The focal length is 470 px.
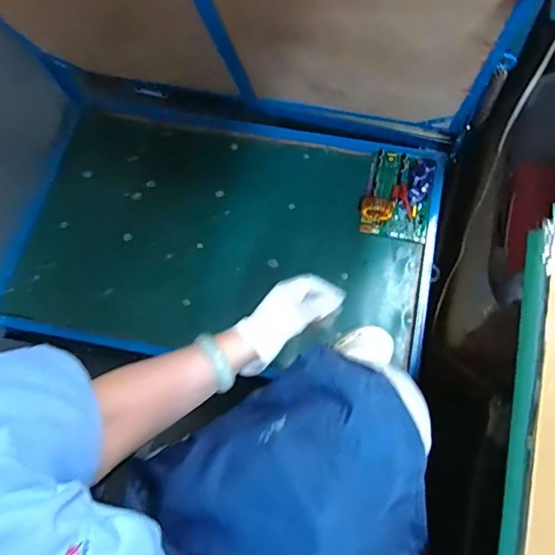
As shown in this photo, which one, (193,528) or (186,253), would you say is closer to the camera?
(193,528)

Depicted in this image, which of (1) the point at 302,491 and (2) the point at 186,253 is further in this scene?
(2) the point at 186,253

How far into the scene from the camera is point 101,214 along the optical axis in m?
1.050

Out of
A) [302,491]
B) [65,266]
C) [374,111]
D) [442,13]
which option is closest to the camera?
[302,491]

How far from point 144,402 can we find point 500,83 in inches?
27.27

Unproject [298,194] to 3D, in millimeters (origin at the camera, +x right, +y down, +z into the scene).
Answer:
(47, -178, 1008)

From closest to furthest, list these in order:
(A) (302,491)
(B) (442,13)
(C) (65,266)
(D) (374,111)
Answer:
(A) (302,491)
(B) (442,13)
(D) (374,111)
(C) (65,266)

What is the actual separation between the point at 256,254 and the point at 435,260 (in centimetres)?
36.8

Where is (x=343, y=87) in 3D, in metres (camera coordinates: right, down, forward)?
(0.125, -0.355, 0.868)

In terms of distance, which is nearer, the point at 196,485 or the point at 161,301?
the point at 196,485

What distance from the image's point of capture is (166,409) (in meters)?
0.506

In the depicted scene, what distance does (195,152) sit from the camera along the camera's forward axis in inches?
42.18

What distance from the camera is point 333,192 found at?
100.4 cm

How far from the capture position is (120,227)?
1036mm

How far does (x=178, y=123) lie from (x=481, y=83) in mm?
659

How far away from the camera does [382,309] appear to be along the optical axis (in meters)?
0.962

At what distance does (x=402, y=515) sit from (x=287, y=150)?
0.792 m

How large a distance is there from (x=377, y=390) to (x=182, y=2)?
0.694 meters

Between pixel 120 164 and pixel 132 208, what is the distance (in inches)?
4.40

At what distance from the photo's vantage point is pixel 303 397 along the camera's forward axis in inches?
18.02

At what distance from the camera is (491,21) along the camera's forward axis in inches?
21.86

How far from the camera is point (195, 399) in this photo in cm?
52.8

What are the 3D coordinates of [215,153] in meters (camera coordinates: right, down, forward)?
(-0.137, -0.278, 1.071)
